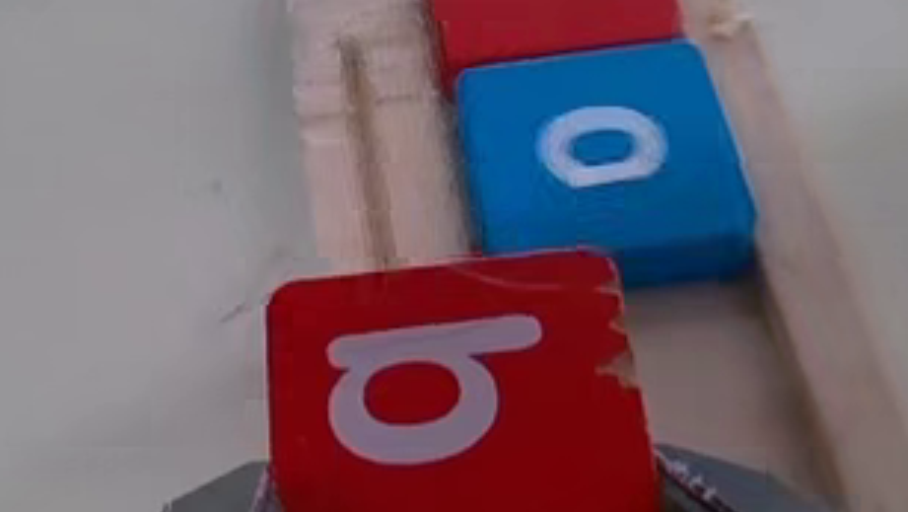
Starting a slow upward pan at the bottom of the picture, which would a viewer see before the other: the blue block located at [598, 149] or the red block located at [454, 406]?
the red block

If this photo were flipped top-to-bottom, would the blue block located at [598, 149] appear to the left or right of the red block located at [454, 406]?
right

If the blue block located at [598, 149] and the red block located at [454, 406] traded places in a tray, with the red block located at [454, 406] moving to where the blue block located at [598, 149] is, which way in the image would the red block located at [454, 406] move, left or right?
right

